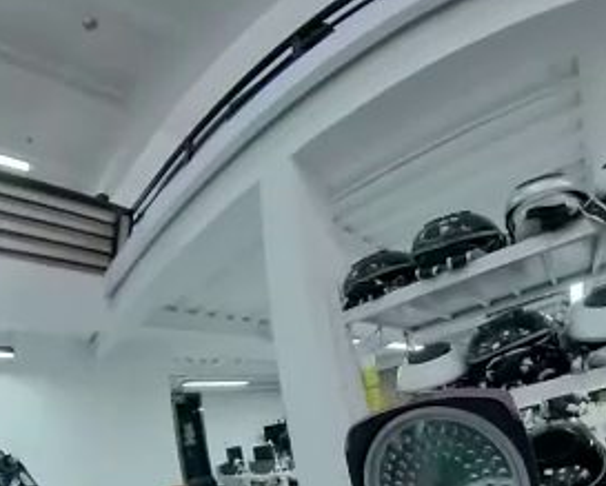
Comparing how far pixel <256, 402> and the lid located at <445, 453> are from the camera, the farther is pixel <256, 402>.
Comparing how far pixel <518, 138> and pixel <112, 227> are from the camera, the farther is pixel <112, 227>.
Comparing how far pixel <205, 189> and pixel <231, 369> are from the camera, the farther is pixel <231, 369>.
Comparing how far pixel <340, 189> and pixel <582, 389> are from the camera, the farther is pixel <340, 189>.
